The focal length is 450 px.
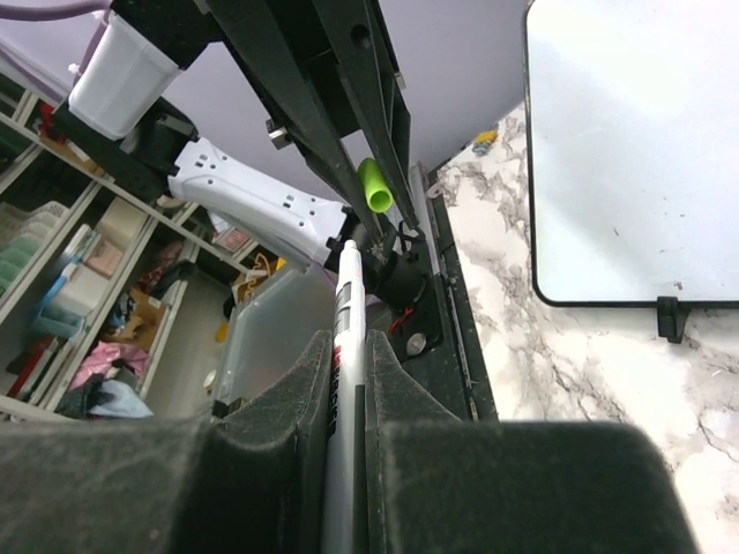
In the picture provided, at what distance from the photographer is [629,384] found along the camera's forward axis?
35.4 cm

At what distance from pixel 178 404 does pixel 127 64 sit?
79.73 inches

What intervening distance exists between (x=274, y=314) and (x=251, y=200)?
446 millimetres

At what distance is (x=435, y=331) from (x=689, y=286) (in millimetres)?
272

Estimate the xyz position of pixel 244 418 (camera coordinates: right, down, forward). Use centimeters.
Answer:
(-2.2, 2.4, 7.8)

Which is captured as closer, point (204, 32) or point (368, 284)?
point (204, 32)

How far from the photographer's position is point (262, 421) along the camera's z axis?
7.7 centimetres

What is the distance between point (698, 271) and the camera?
32.1 cm

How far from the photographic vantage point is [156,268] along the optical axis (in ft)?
8.329

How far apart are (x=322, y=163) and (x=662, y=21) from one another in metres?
0.297

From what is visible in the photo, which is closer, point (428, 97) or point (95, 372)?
point (428, 97)

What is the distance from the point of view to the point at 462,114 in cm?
73.5

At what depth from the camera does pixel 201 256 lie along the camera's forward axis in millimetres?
2697

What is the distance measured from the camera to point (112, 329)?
6.769 feet

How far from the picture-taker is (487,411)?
17.42 inches

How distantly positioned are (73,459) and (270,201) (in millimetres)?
491

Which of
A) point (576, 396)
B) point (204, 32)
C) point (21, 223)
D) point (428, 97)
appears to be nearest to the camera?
point (204, 32)

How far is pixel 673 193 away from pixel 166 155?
47.2cm

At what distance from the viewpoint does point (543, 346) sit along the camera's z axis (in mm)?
428

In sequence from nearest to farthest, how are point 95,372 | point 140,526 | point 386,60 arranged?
point 140,526 < point 386,60 < point 95,372

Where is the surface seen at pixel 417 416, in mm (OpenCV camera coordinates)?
(8, 24, 79)

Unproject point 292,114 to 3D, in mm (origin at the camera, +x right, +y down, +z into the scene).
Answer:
(-35, -71, 196)

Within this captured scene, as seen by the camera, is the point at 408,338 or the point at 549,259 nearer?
the point at 549,259
